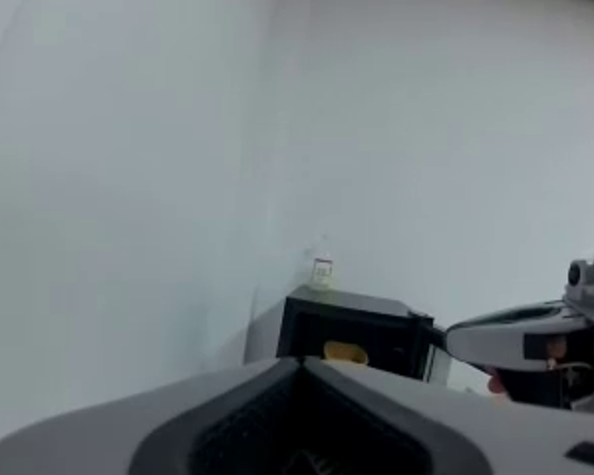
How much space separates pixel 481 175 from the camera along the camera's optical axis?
108.6 centimetres

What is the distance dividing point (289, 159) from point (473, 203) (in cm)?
76.9

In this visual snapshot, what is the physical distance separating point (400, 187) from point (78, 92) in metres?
1.07

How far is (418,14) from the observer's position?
45.43 inches

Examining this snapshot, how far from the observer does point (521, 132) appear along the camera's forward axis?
41.77 inches

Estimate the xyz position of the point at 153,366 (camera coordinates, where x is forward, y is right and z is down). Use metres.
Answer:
(0.788, -0.407, 0.377)

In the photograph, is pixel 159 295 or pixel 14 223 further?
pixel 159 295

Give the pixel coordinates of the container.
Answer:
(342, 354)

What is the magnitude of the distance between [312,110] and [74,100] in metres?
0.96

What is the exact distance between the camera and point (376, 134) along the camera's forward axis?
45.71 inches

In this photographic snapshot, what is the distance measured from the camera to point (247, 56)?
104.7cm

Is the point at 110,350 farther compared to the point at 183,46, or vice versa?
the point at 183,46

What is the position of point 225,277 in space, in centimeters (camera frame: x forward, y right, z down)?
(114.3, -27.6, 15.6)

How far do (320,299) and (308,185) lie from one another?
51.6cm

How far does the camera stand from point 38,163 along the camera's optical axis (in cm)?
38.3

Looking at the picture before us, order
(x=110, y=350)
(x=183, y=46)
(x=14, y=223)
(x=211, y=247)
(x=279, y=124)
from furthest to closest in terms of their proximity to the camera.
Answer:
(x=279, y=124) > (x=211, y=247) > (x=183, y=46) > (x=110, y=350) > (x=14, y=223)

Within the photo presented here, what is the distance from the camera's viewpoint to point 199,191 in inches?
35.85

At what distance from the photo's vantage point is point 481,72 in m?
1.10
